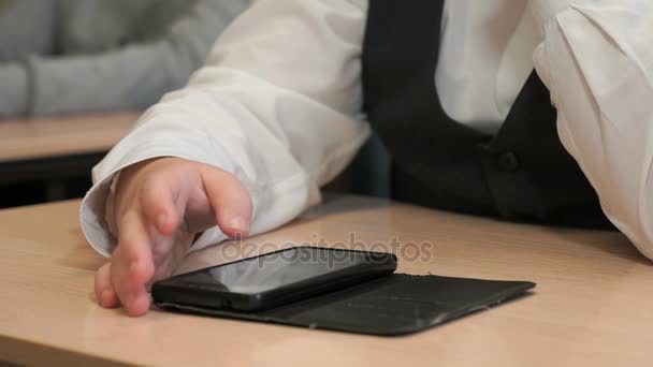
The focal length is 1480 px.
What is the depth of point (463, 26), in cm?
111.4
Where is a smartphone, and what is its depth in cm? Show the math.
Location: (274, 278)
Edges: (154, 295), (396, 261)
Size in pixels = √((396 − 154)² + (295 − 261)²) = 244 px
Physical size ≈ 12.8 cm
Distance from the camera = focal length × physical size / size in pixels = 1480 × 12.8 / 244 = 77.6 cm
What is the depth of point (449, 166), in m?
1.11
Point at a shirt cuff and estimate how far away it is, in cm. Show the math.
Location: (110, 178)
Edges: (82, 226), (177, 143)
Size in pixels = √((177 − 82)² + (226 − 143)²) = 126 px
Physical size ≈ 8.0 cm
Distance from the camera = focal length × physical size / size in pixels = 1480 × 8.0 / 126 = 94.0 cm
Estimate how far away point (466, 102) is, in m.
1.10
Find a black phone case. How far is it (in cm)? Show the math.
Location: (381, 306)
Edges: (159, 306), (533, 287)
Size in pixels = √((533 − 159)² + (306 − 287)²) = 374 px
Physical size ≈ 18.9 cm
Distance from the camera = focal length × physical size / size in pixels = 1480 × 18.9 / 374 = 74.8 cm
